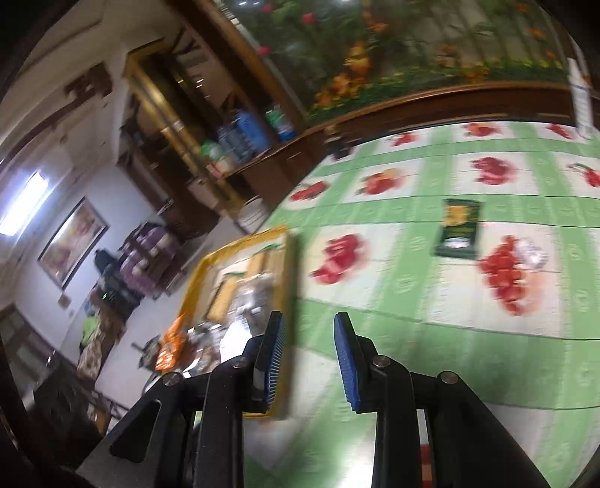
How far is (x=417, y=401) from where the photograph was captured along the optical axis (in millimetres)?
62

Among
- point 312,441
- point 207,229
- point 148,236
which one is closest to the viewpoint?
point 312,441

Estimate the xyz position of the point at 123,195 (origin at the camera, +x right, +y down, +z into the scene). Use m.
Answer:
(-3.705, -1.295, 3.487)

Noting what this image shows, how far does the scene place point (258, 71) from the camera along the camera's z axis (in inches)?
42.92

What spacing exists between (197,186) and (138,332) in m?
2.621

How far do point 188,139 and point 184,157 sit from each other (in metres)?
0.313

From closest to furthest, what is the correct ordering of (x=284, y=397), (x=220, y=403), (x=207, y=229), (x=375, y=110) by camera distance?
(x=220, y=403) → (x=284, y=397) → (x=375, y=110) → (x=207, y=229)

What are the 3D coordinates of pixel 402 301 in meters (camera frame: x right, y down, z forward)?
(0.095, 0.042, 0.212)

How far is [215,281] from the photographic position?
1.384 ft

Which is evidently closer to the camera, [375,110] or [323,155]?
[375,110]

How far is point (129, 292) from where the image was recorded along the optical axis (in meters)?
3.213

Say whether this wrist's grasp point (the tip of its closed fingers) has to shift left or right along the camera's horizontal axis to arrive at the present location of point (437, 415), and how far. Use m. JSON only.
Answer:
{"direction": "right", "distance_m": 0.040}

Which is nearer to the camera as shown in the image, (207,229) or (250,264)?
(250,264)

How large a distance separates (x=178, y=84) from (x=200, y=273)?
2.317m

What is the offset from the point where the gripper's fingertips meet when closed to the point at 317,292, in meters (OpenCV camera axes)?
(0.013, 0.005, 0.156)

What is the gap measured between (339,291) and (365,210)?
15.4 cm

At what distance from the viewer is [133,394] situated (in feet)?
5.332

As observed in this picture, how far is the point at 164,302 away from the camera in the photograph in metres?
2.659

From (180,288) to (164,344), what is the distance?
276.4 cm

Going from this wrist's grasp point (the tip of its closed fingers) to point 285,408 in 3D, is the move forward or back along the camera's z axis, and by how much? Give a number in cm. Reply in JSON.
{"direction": "forward", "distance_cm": 6.2}

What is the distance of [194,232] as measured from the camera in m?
3.696

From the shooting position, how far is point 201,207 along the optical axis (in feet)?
11.886

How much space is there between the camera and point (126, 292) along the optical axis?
3183mm

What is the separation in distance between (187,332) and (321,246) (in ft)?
0.766

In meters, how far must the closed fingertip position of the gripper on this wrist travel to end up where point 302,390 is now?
0.115

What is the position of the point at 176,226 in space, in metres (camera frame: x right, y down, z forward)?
(-2.360, -0.580, 3.726)
